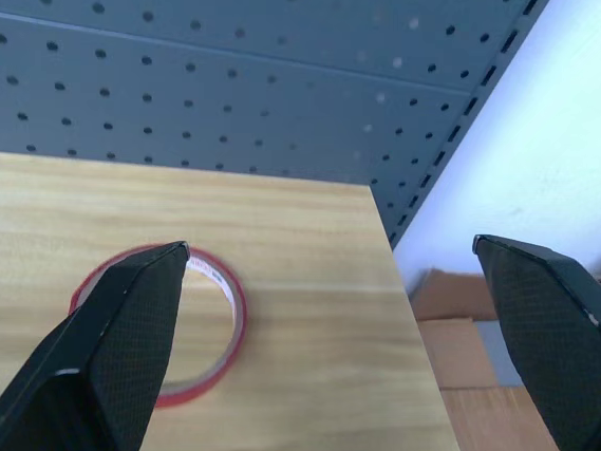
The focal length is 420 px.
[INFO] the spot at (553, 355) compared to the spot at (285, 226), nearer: The spot at (553, 355)
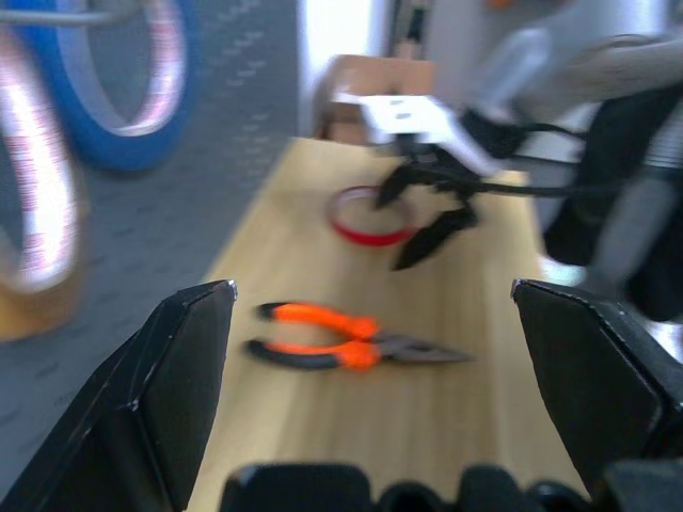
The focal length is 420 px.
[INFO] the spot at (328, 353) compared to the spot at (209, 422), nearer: The spot at (209, 422)
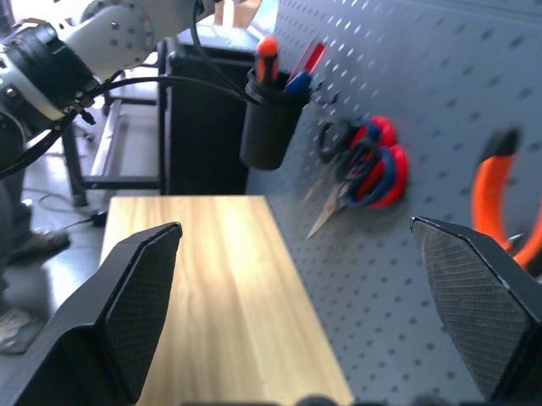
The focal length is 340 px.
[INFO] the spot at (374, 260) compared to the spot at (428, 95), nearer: The spot at (428, 95)
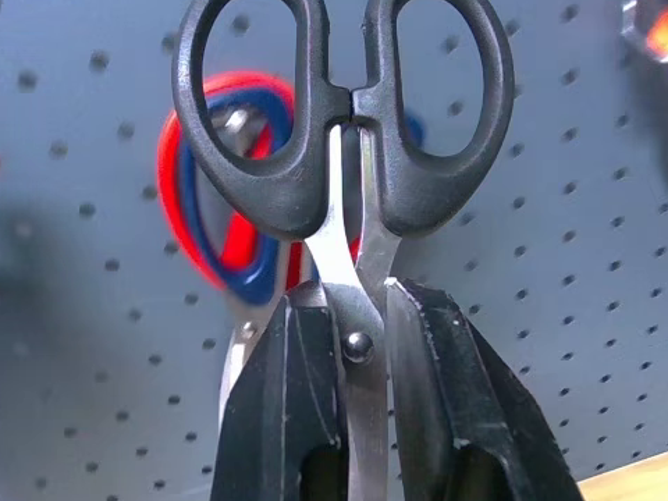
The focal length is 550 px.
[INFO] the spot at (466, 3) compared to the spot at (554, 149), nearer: The spot at (466, 3)
